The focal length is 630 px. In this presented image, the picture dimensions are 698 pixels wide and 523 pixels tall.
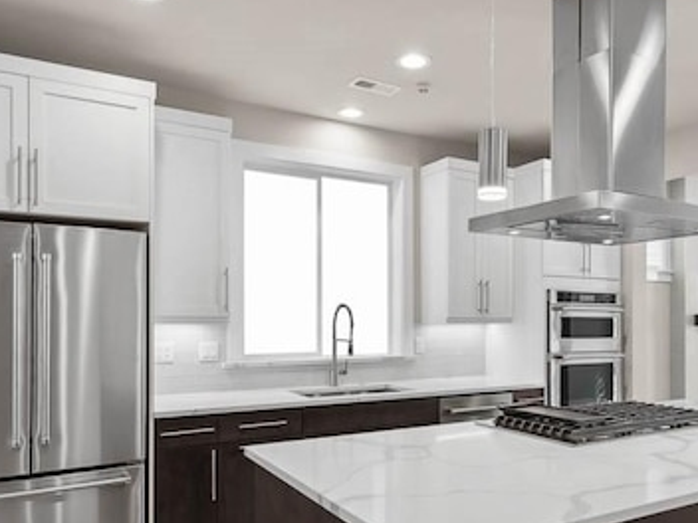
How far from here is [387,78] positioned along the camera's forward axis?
3717mm

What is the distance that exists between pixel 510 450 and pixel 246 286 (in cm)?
246

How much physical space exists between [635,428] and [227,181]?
2.53 m

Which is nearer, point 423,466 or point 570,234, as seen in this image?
point 423,466

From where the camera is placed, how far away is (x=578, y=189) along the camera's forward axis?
2568mm

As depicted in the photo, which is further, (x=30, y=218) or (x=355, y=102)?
(x=355, y=102)

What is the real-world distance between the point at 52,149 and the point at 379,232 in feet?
7.82

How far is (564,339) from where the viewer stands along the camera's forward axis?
439cm

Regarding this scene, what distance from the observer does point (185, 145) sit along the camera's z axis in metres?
3.60

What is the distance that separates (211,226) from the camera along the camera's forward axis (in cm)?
365

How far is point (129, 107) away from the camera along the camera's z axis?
3.08m

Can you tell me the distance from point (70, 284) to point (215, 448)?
3.54 feet

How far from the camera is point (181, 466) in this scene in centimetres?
312

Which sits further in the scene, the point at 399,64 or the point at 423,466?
the point at 399,64

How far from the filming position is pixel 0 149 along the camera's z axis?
280 cm

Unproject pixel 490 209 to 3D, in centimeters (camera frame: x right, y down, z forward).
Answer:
(108, -39, 473)

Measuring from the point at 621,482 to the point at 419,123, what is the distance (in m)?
3.35

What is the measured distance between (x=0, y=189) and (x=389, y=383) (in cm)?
269

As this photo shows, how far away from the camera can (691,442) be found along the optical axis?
2105 mm

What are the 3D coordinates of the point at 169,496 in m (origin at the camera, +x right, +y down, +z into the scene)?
(-0.88, 1.16, 3.07)

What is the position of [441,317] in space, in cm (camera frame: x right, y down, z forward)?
(67, 41, 444)

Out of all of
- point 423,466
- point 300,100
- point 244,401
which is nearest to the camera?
point 423,466

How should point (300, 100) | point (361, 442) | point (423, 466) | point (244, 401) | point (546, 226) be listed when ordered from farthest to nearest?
point (300, 100)
point (244, 401)
point (546, 226)
point (361, 442)
point (423, 466)
